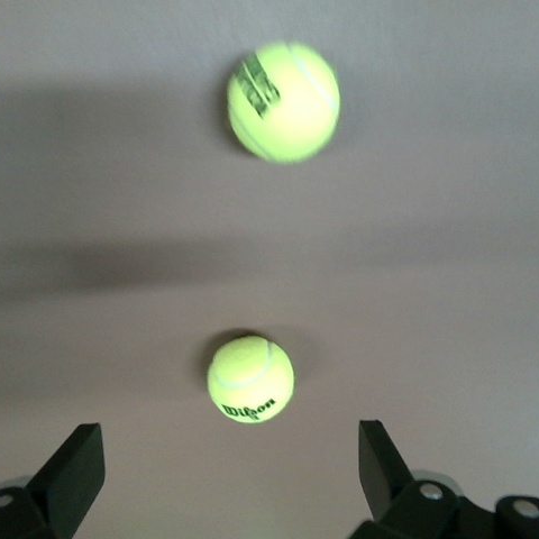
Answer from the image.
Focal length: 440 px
**Question:** how far should the hand go to the side and up or down to be in front of the tennis ball at (283, 92)
a. left: 2.5 centimeters / down: 14.9 centimeters
b. right: 2.5 centimeters / down: 14.9 centimeters
c. left: 2.5 centimeters / up: 14.9 centimeters
d. right: 2.5 centimeters / up: 14.9 centimeters
**Answer:** d. right: 2.5 centimeters / up: 14.9 centimeters

**Question:** What's the approach distance from the fingertips to the tennis ball at (283, 92)?
a. 15.0 centimeters
b. 6.1 centimeters
c. 23.6 centimeters
d. 9.6 centimeters
**Answer:** d. 9.6 centimeters

